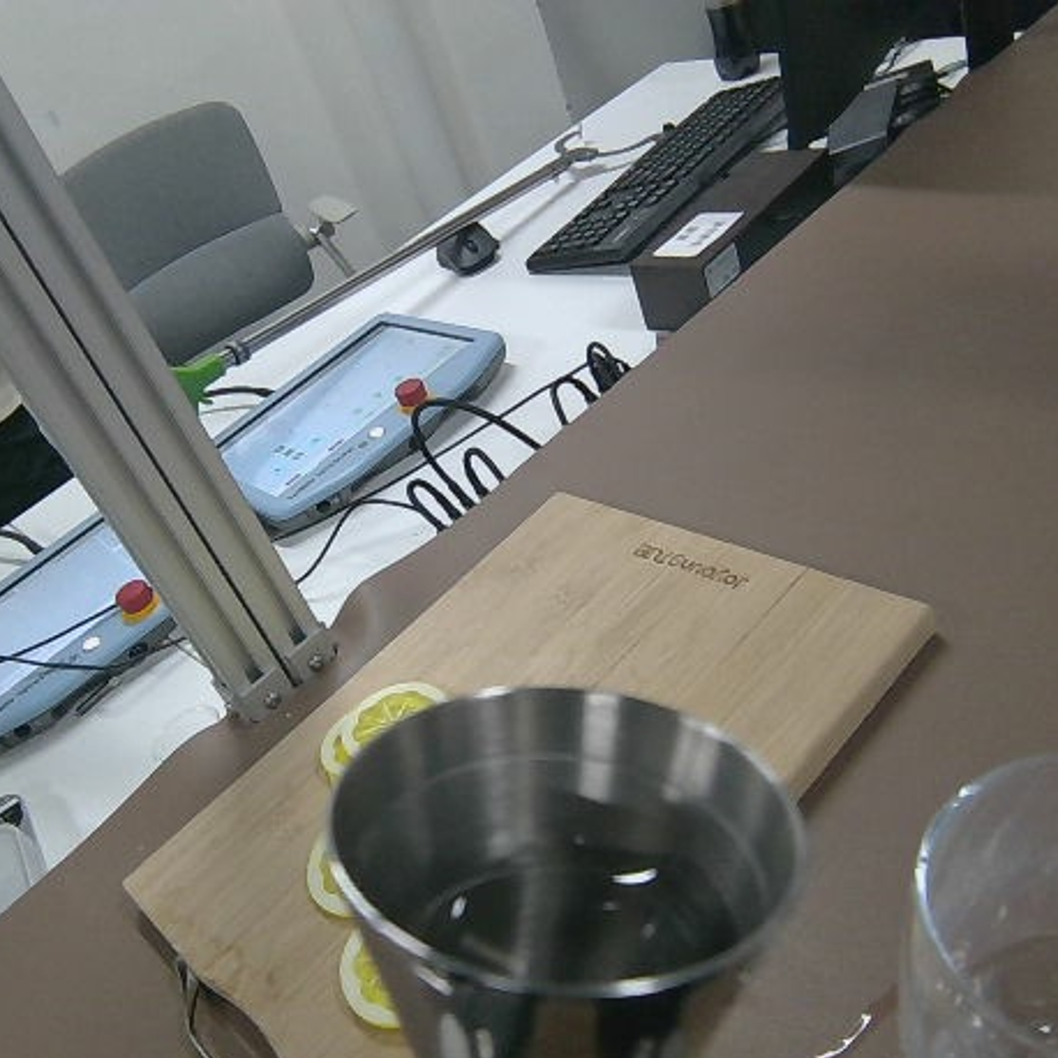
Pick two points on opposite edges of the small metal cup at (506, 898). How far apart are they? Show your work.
True size: about 7.8 cm
Opposite edges: (347, 898), (791, 898)
Size in pixels = 791 - 347 = 444 px
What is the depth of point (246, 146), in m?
2.182
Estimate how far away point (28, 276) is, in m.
0.464
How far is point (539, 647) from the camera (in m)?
0.551
